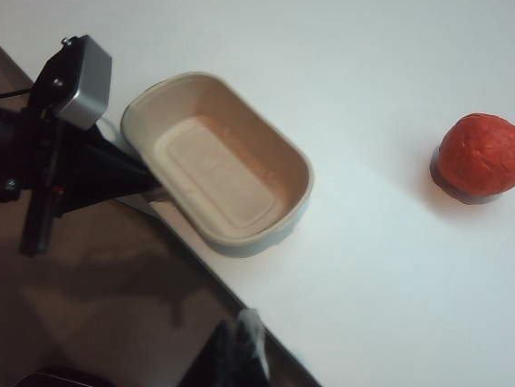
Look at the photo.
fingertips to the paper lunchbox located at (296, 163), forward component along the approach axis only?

26.8 cm

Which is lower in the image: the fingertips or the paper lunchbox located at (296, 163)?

the fingertips

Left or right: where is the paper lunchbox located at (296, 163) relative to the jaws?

right

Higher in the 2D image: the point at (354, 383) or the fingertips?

the fingertips

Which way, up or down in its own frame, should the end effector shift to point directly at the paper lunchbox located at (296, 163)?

down

